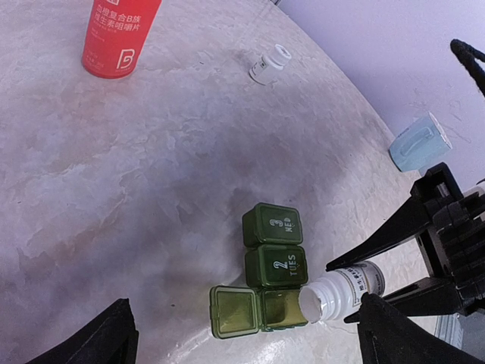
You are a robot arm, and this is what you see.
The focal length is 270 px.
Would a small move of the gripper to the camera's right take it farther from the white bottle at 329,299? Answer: No.
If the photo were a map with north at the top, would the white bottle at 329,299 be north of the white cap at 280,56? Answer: No.
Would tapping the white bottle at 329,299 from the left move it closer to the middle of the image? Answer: No.
